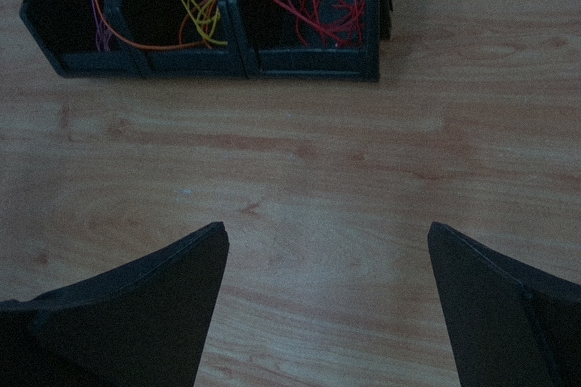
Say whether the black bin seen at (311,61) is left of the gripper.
yes

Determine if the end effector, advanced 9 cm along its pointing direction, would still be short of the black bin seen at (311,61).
yes

